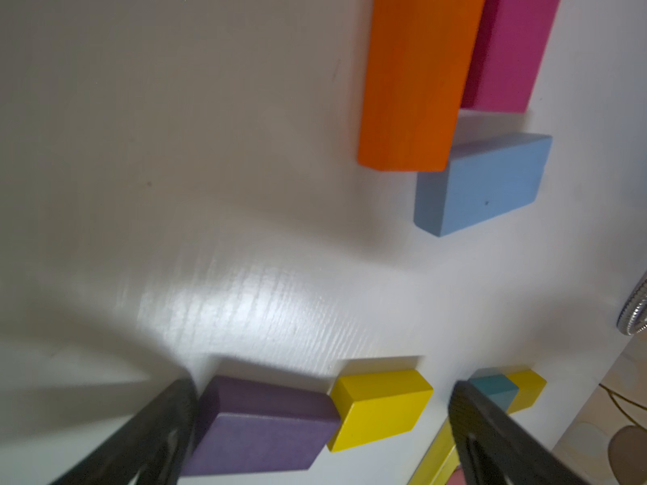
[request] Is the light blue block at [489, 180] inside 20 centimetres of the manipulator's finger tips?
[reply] yes
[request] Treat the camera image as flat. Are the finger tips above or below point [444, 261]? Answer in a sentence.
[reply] In the camera image, the finger tips are below point [444, 261].
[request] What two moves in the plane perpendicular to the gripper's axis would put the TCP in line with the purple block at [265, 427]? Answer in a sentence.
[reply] Translate 2.1 centimetres left and 1.5 centimetres down.
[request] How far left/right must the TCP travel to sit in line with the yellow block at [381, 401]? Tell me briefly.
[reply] For the yellow block at [381, 401]: 2.8 centimetres right.
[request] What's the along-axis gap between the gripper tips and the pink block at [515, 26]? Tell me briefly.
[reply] Still 4.1 centimetres.
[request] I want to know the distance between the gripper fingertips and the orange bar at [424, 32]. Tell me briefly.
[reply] About 10.8 centimetres from the orange bar at [424, 32].
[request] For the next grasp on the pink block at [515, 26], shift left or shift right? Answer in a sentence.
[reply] For the pink block at [515, 26], it's right.
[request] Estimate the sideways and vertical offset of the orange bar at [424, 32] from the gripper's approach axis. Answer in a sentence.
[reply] The gripper should go 2.7 centimetres right and 10.2 centimetres up.
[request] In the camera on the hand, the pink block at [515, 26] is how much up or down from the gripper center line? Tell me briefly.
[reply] 10.6 centimetres up in the wrist view.
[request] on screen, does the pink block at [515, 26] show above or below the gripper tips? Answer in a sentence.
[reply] In the image, the pink block at [515, 26] is above the gripper tips.
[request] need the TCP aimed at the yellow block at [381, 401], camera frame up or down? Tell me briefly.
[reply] Should be down.
